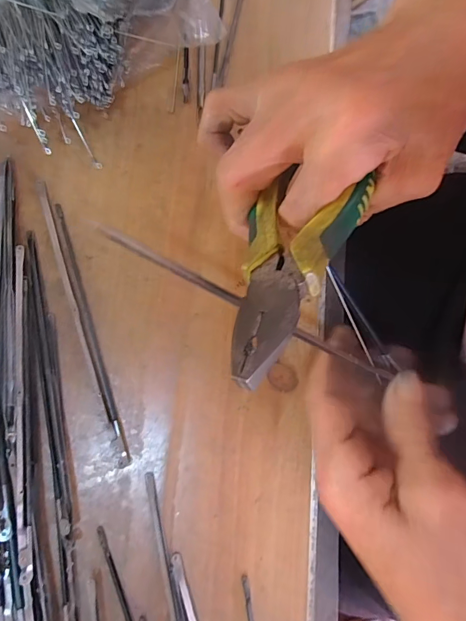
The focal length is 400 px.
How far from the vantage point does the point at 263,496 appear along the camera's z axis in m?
0.249

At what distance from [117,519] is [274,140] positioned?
22.6 centimetres

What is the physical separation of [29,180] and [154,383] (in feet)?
0.525

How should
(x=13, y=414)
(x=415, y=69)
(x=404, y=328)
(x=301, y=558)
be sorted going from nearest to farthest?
1. (x=415, y=69)
2. (x=13, y=414)
3. (x=301, y=558)
4. (x=404, y=328)

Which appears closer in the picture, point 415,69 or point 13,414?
point 415,69

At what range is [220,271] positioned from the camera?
25.6cm

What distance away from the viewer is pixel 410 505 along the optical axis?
174 millimetres

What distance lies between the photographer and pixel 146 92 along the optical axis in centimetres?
26.6

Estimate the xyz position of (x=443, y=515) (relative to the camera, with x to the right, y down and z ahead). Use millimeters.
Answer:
(80, 79, 169)

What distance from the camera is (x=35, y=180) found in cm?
25.1

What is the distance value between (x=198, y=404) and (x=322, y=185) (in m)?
0.153

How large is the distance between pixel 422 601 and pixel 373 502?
0.037 m

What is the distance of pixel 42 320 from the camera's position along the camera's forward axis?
0.240 m

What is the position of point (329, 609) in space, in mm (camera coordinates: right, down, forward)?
(52, 169, 244)

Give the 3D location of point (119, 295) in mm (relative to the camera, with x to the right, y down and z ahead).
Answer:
(-75, -11, 248)

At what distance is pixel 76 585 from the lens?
0.754ft

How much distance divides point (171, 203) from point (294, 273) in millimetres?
135

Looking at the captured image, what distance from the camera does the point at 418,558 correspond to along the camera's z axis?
167 millimetres

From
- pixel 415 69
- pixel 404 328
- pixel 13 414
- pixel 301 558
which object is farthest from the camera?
pixel 404 328

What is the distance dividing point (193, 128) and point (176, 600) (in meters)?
0.293

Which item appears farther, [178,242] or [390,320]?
[390,320]

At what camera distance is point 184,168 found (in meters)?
0.264

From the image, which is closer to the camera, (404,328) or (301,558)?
(301,558)
